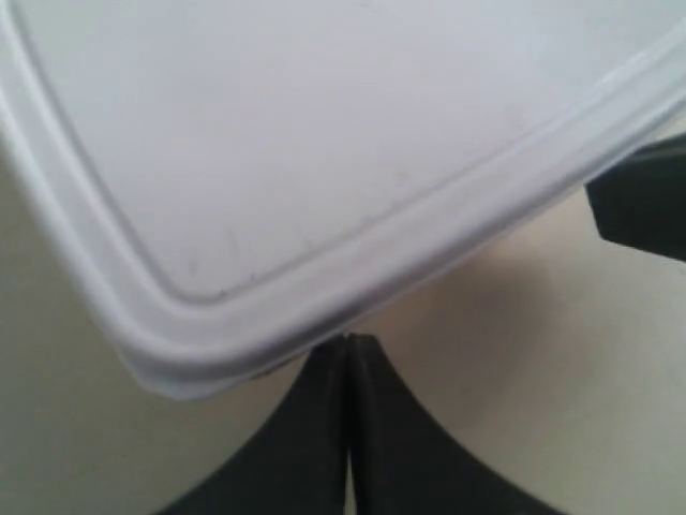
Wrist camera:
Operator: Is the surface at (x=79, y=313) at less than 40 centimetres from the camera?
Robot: yes
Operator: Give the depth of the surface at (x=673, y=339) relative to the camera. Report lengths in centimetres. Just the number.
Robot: 18.1
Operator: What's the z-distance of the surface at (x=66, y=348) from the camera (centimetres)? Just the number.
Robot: 16.9
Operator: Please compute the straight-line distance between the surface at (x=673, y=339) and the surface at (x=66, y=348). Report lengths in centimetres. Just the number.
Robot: 20.0
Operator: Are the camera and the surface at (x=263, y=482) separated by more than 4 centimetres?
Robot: yes
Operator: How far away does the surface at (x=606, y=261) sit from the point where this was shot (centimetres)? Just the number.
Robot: 18.9
